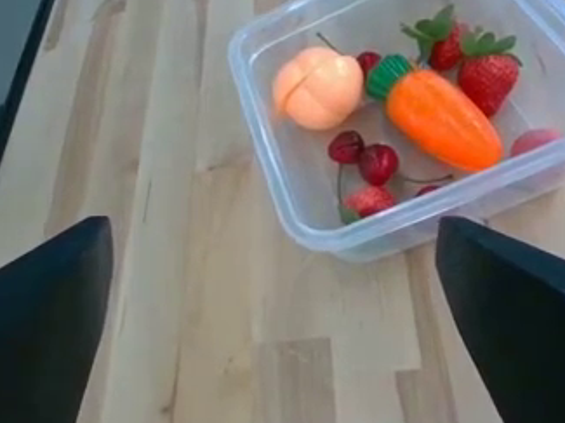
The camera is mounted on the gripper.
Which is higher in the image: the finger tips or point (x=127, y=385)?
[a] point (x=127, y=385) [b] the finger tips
b
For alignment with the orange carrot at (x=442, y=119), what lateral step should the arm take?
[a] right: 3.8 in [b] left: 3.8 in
a
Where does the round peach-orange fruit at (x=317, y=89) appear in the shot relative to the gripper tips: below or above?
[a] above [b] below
a
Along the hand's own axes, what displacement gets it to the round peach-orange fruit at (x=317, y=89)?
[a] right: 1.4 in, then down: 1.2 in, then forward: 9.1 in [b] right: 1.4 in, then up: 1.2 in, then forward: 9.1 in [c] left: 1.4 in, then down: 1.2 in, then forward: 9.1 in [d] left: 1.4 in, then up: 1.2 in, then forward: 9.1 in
a
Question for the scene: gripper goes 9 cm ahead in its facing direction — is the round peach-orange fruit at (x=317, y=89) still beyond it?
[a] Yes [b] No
a
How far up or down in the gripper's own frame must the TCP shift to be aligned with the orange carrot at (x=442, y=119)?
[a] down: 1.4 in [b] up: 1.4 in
a
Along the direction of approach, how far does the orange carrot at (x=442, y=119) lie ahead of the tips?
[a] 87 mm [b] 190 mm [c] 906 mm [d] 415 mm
b
